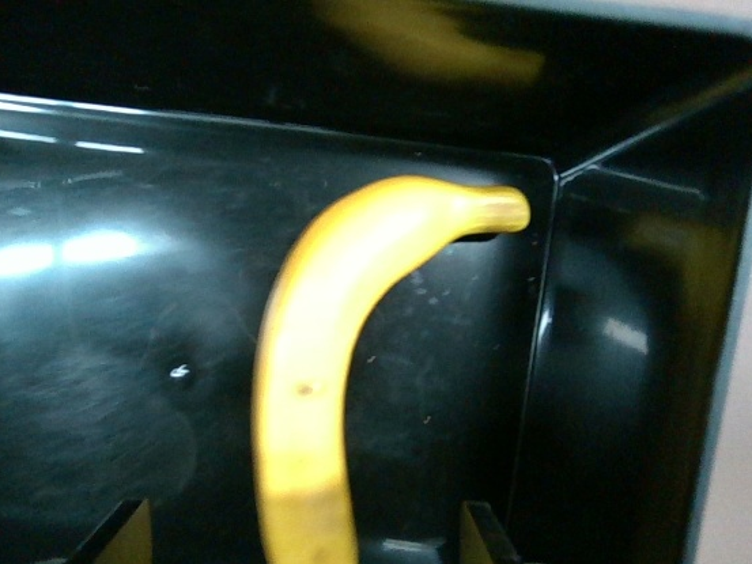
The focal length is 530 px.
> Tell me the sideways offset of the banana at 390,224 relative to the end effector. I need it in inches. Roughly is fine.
right by 1
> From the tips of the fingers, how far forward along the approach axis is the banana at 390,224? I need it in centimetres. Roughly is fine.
3
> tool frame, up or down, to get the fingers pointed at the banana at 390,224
up
